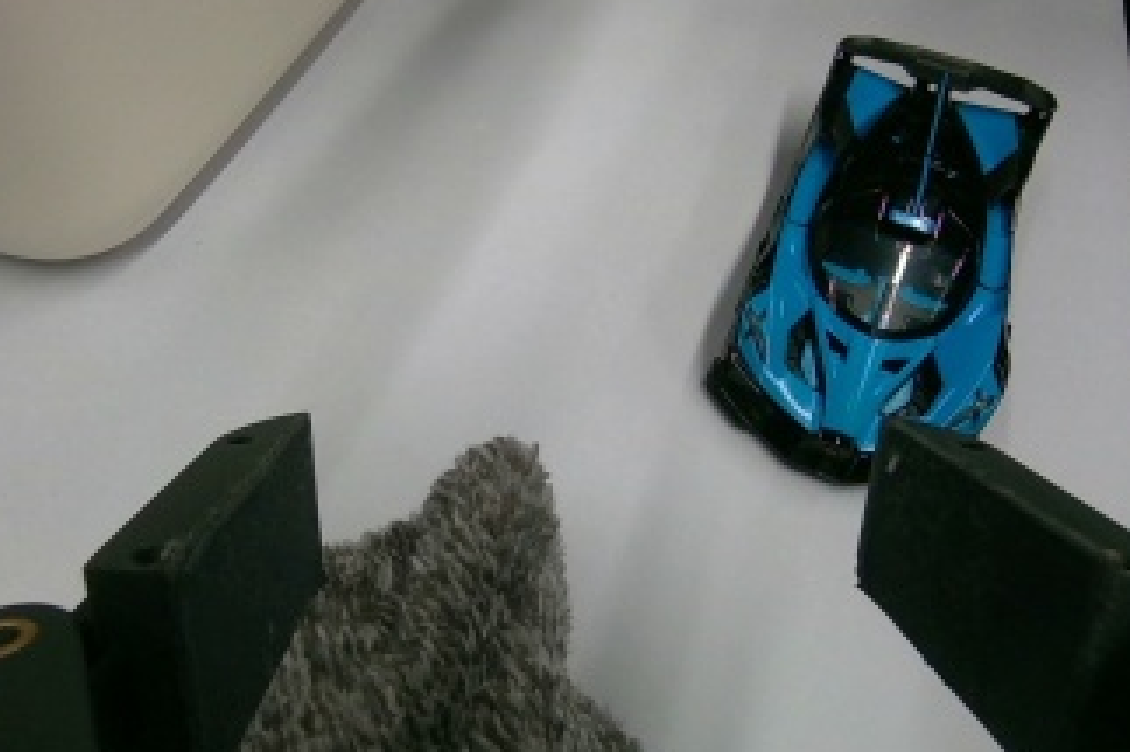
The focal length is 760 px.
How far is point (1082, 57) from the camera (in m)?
0.30
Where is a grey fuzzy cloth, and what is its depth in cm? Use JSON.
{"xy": [428, 725], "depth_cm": 11.4}
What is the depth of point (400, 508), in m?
0.18
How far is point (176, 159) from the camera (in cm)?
21.8
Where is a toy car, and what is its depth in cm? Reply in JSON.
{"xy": [865, 341], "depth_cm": 19.0}
